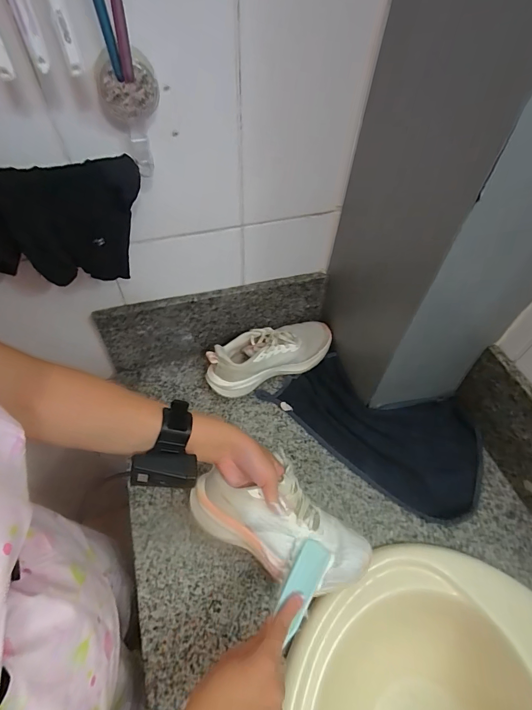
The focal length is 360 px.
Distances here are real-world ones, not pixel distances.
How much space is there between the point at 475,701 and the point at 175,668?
15.82 inches

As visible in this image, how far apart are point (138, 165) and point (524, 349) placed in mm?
574

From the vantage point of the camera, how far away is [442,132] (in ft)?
1.38

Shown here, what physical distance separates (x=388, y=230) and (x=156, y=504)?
0.56 metres

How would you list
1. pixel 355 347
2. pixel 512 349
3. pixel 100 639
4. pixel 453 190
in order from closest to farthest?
pixel 100 639 → pixel 453 190 → pixel 512 349 → pixel 355 347

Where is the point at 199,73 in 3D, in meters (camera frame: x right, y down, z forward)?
(-0.081, -0.343, 0.439)

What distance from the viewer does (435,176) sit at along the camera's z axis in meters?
0.48

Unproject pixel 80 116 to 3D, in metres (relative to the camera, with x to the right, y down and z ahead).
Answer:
(-0.193, -0.248, 0.375)

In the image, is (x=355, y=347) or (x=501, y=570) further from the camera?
(x=355, y=347)

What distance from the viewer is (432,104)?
14.99 inches

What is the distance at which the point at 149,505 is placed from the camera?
544 mm

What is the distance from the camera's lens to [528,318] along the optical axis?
52.2 centimetres

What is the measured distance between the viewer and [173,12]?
0.40 metres

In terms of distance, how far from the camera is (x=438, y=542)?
531 millimetres

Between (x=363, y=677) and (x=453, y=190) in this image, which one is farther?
(x=363, y=677)

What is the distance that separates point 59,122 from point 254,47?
335 mm

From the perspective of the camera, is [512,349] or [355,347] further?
[355,347]

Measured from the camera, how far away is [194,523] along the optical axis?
531 millimetres

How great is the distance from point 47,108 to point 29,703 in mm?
518

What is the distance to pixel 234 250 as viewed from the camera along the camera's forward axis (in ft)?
1.87

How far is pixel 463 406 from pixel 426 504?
193 mm

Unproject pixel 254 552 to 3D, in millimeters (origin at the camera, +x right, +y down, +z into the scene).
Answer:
(-14, 253, 462)

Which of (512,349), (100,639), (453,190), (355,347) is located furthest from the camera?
(355,347)
